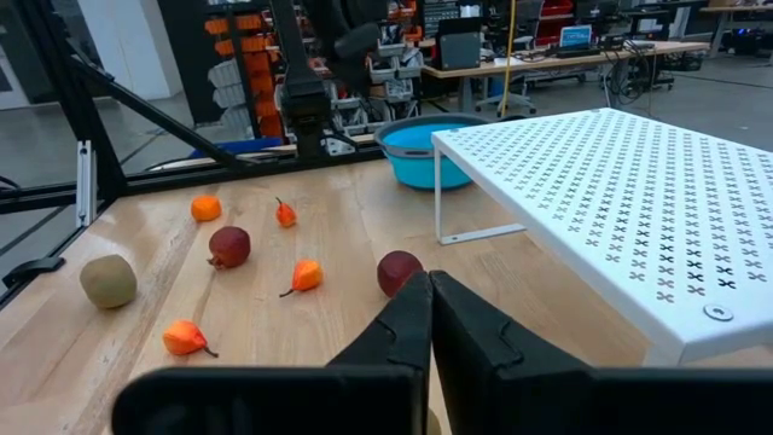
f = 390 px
Operator: To bring the brownish-green oval fruit seen at x=109, y=279 toward the brownish oval fruit seen at x=230, y=242, should the gripper drag it leftward in the image?
Robot: no
Operator: To put a marker next to the brownish oval fruit seen at x=230, y=242 on the side farthest from the brownish-green oval fruit seen at x=109, y=279, should it go on the right or left of the brownish oval fruit seen at x=230, y=242 in the photo?
Robot: right
